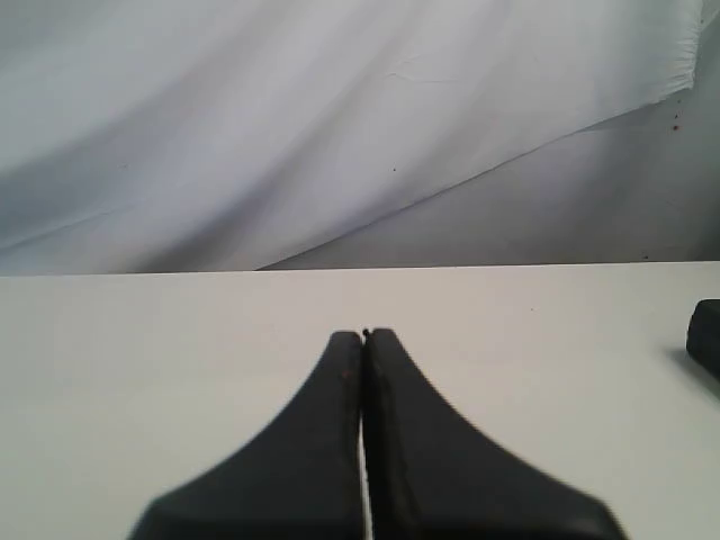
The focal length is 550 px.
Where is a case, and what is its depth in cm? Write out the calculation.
Location: (708, 335)
Endpoints: (703, 300), (703, 366)
Size in the image = 366 − 300 = 66 px
True size ≈ 6.2 cm
Depth = focal length × true size / size in the image = 550 × 6.2 / 66 = 51.7 cm
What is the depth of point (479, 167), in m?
0.98
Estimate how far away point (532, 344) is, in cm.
55.7
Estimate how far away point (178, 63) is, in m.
0.80
